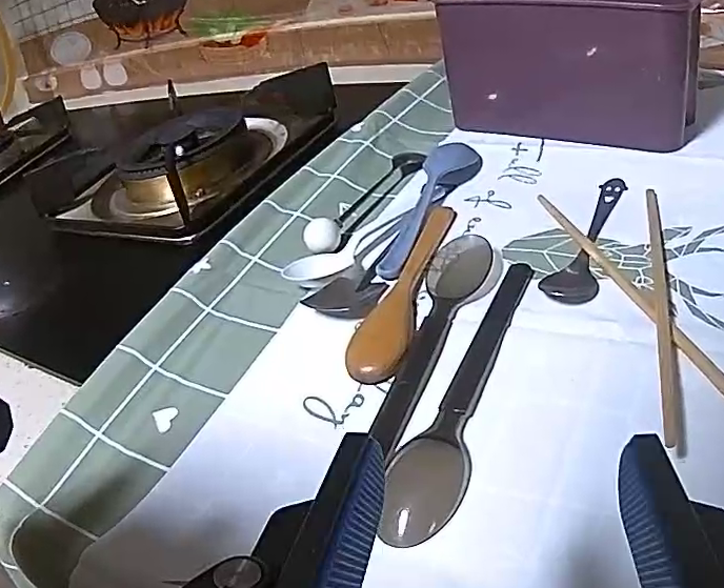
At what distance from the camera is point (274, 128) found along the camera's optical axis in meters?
0.56

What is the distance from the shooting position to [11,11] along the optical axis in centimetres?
97.6

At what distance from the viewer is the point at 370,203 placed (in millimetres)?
424

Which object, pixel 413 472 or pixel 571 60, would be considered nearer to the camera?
pixel 413 472

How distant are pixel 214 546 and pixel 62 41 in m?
0.99

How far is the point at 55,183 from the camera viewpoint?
0.51 m

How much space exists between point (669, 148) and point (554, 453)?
26.8 cm

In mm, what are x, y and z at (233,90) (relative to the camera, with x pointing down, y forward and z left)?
(-238, 740, 161)

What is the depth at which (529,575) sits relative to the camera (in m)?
0.19

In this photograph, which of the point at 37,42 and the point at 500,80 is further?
the point at 37,42

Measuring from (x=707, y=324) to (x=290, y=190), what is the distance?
281mm

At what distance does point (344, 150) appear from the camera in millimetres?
468

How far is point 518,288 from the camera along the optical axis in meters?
0.32

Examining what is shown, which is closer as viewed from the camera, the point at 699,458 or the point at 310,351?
the point at 699,458

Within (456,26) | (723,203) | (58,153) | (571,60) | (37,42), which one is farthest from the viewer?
(37,42)

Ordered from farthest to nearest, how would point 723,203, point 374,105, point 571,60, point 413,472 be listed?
1. point 374,105
2. point 571,60
3. point 723,203
4. point 413,472

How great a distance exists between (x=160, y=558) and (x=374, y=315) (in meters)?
0.16

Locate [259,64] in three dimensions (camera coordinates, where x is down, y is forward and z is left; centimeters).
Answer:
(-27.9, 76.3, 13.5)

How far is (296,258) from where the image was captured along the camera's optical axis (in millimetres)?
386

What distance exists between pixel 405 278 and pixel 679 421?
0.16 metres

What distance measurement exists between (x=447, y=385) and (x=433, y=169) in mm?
189

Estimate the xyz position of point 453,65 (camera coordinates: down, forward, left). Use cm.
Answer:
(-17.1, 46.1, -6.4)

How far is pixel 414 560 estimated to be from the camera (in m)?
0.21
